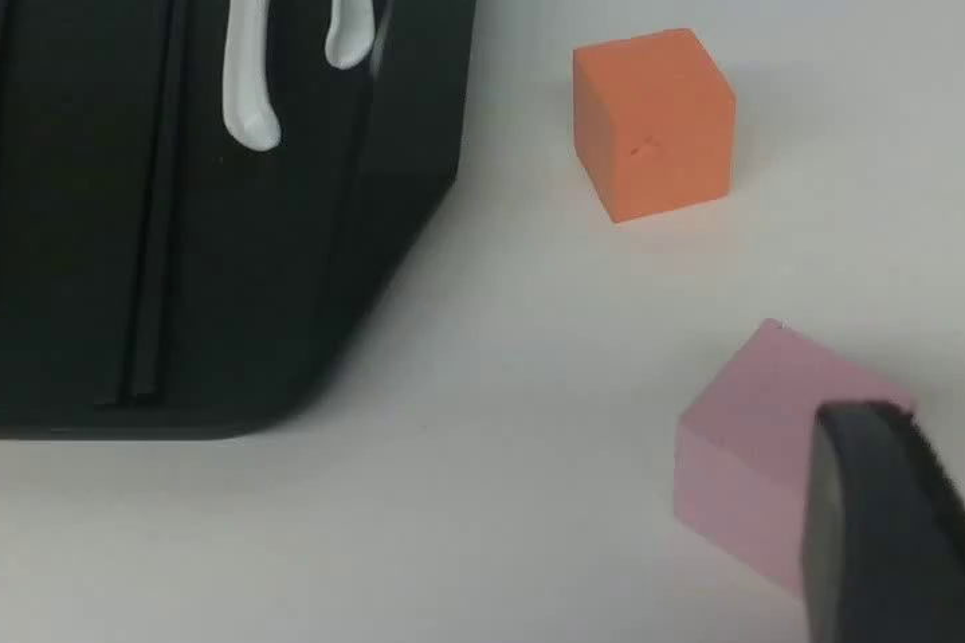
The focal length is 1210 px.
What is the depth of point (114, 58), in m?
0.396
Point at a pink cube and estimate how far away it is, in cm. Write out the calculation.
Pixel: (763, 459)
Endpoints: (715, 545), (834, 351)
Size in pixels = √((834 − 715)² + (545 − 351)²) = 228 px
Actual size ≈ 4.8 cm
Distance = focal length × actual size ÷ size in pixels = 1210 × 4.8 ÷ 228 = 25.5 cm
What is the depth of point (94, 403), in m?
0.290
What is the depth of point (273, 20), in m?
0.404
